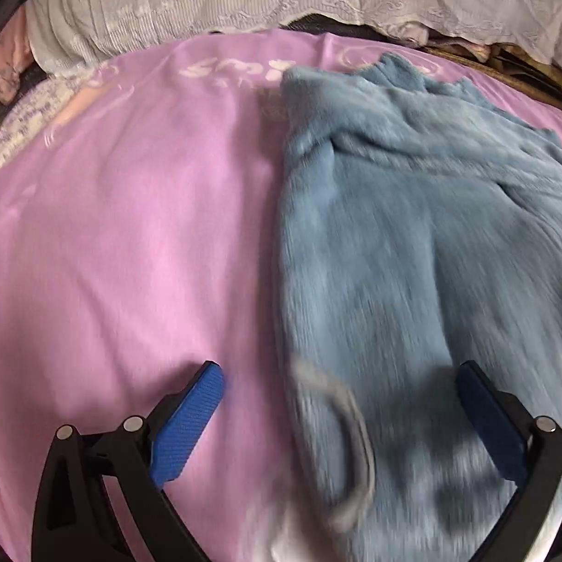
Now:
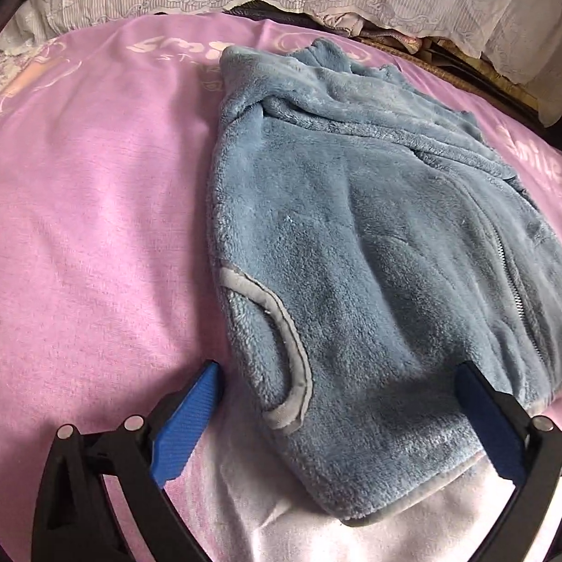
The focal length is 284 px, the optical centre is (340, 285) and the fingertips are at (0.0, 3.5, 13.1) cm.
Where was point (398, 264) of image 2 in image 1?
[483, 348]
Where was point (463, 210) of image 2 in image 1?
[556, 265]
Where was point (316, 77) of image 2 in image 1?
[388, 100]
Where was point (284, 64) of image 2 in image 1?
[352, 87]
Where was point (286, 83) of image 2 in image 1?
[356, 116]
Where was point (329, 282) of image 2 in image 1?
[407, 378]
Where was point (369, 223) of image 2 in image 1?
[454, 297]
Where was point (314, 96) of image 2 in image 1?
[390, 129]
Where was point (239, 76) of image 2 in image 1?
[303, 107]
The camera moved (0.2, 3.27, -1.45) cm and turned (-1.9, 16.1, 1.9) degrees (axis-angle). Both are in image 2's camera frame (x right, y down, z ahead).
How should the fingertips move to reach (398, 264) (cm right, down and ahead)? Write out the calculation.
Same point in image 1: (483, 348)
Lens distortion: too large to triangulate
Estimated depth: about 14.0 cm
Right of the camera = (x - centre x) * depth / focal length = (398 - 340) * 14.0 / 284 = 2.9 cm
Down from the camera = (y - centre y) * depth / focal length = (264 - 285) * 14.0 / 284 = -1.0 cm
From the fingertips = (right, down, depth) - fingertips = (2.9, -1.0, 14.0) - (0.0, 3.5, 13.1) = (2.9, -4.5, 0.9) cm
Between the fingers? no
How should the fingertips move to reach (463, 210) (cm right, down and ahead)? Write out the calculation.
Same point in image 1: (556, 265)
Lens distortion: too large to triangulate
Estimated depth: about 18.9 cm
Right of the camera: about 9.0 cm
Down from the camera: about -5.6 cm
From the fingertips = (right, down, depth) - fingertips = (9.0, -5.6, 18.9) - (0.0, 3.5, 13.1) = (9.0, -9.1, 5.8) cm
Between the fingers? no
